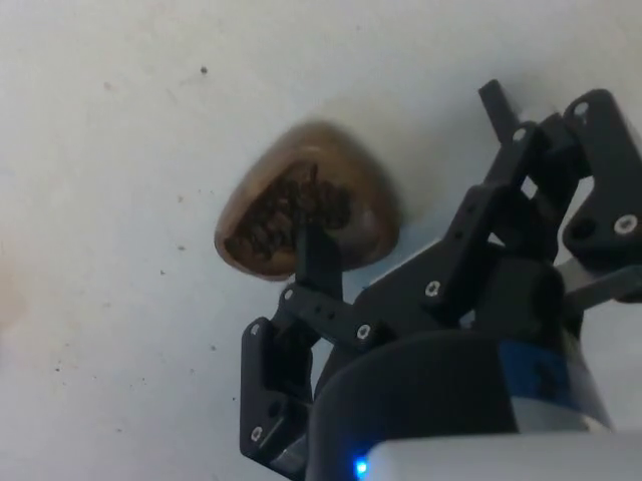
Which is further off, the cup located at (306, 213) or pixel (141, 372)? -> Pixel (141, 372).
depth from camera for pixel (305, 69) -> 10.3 inches.
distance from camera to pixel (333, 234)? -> 11.9 inches.
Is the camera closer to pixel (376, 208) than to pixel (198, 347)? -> Yes.
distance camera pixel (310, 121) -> 10.9 inches.
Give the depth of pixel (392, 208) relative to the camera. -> 11.4 inches.
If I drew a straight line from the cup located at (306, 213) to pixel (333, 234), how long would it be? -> 0.7 inches.
